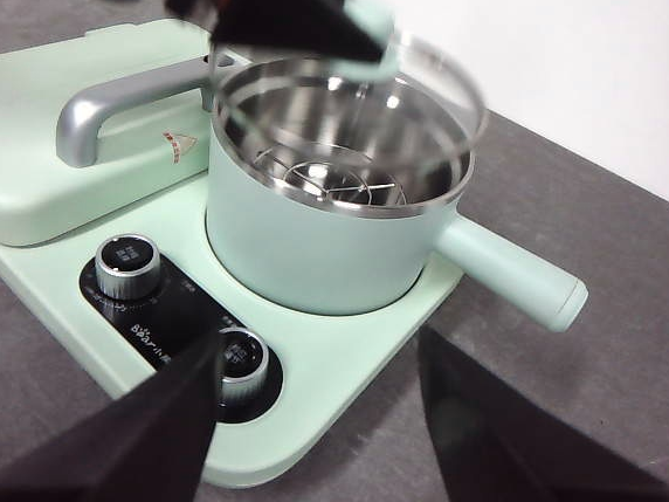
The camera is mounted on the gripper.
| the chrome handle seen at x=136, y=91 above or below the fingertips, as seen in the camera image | above |
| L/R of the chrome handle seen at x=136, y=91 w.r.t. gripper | left |
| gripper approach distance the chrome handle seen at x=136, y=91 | 22 cm |
